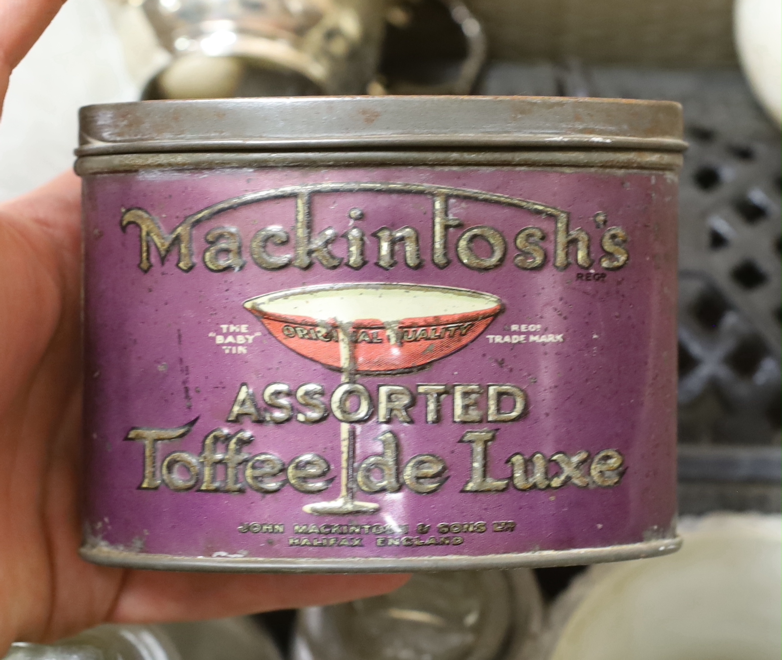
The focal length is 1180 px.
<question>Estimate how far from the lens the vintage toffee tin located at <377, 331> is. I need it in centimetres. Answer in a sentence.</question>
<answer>Relative to the camera, the vintage toffee tin located at <377, 331> sits at a depth of 20.7 cm.</answer>
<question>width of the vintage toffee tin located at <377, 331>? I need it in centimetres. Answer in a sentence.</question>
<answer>The real-world width of the vintage toffee tin located at <377, 331> is close to 10.4 cm.</answer>
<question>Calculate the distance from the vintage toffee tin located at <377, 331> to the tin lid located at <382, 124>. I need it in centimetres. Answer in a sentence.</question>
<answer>The straight-line distance between the vintage toffee tin located at <377, 331> and the tin lid located at <382, 124> is 3.6 cm.</answer>
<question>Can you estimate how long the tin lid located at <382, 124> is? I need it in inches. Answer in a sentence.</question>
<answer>At its longest, the tin lid located at <382, 124> measures roughly 4.1 in.</answer>
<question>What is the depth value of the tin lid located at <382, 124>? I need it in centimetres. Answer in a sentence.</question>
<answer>Relative to the camera, the tin lid located at <382, 124> sits at a depth of 20.4 cm.</answer>
